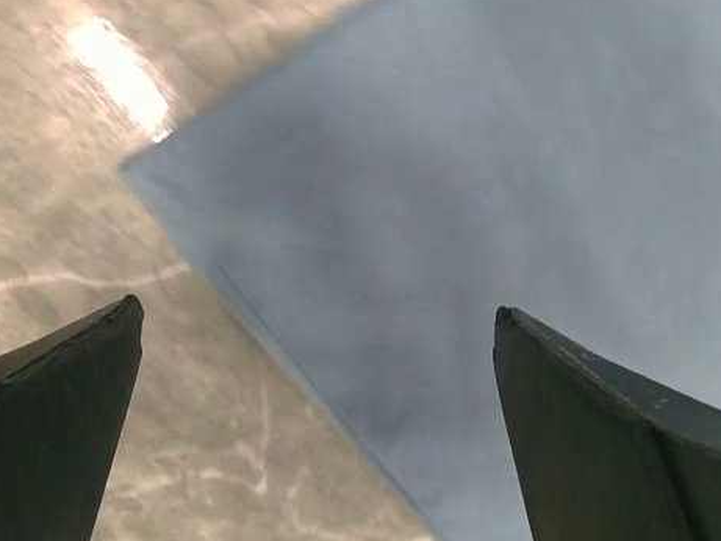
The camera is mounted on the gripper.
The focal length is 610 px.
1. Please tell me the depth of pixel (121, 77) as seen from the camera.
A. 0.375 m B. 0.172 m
B
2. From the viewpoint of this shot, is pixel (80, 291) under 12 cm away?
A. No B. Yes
A
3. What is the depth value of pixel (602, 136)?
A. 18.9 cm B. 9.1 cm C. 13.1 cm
A
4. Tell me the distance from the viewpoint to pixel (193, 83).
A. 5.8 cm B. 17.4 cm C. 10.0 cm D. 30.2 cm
B
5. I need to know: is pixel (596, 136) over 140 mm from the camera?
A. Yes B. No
A
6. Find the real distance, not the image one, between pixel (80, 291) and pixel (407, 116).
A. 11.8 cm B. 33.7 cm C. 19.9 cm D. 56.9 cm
A
